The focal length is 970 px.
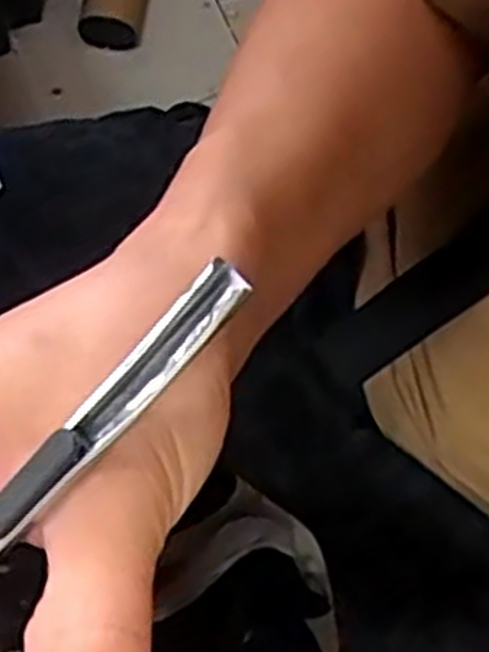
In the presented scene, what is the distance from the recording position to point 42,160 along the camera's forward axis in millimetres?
618

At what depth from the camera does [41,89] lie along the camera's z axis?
45.17 inches

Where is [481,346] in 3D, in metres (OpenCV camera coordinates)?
(0.107, 0.008, 0.458)

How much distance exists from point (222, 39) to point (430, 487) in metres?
0.818

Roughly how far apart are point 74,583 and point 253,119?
6.60 inches

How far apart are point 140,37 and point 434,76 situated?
0.825 m

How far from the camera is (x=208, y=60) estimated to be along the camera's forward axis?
117.7cm

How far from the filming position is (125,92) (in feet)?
3.779

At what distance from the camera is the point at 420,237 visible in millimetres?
471

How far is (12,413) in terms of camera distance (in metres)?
0.213

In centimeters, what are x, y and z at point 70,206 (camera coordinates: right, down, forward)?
(-10.9, -7.5, 59.6)

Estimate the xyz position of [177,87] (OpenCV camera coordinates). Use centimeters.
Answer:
(-8.2, -29.2, 116.7)

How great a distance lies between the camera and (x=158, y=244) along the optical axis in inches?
10.12

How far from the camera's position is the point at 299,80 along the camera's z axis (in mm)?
336

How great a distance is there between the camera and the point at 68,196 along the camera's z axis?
0.599 m

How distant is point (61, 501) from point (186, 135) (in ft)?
1.478

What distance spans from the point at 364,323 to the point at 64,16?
0.790 metres
